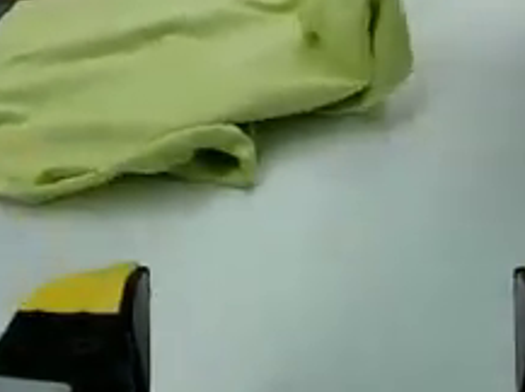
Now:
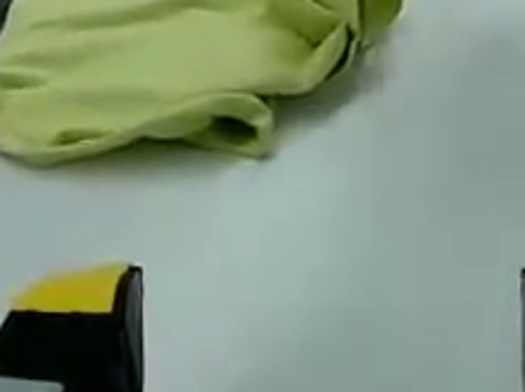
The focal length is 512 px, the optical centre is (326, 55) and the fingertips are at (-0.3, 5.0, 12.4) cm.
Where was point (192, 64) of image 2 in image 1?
[174, 93]
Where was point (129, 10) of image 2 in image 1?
[108, 40]
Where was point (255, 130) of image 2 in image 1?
[238, 160]
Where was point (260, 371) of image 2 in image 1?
out of view
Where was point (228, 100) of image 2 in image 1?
[208, 132]
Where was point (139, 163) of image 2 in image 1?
[124, 198]
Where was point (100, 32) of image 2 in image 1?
[80, 64]
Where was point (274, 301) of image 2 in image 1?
[270, 331]
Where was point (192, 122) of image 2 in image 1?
[174, 156]
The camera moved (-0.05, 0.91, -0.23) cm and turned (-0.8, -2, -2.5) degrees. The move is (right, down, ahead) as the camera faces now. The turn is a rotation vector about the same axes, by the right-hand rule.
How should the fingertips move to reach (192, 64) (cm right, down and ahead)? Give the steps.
In image 1: (174, 93)
Lens distortion: too large to triangulate
Estimated depth ≈ 28.7 cm
Right of the camera ≈ -7.7 cm
Down from the camera ≈ 0.5 cm
From the fingertips = (right, down, depth) - fingertips = (-7.7, 0.5, 28.7) - (-0.3, 5.0, 12.4) = (-7.4, -4.5, 16.3) cm
If I closed now, would that point be between the fingertips? no
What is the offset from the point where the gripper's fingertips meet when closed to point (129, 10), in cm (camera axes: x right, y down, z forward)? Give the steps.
In image 1: (108, 40)
Lens distortion: too large to triangulate
Estimated depth ≈ 32.3 cm
Right of the camera ≈ -13.1 cm
Down from the camera ≈ -3.0 cm
From the fingertips = (right, down, depth) - fingertips = (-13.1, -3.0, 32.3) - (-0.3, 5.0, 12.4) = (-12.8, -8.0, 19.9) cm
If I closed now, would that point be between the fingertips? no
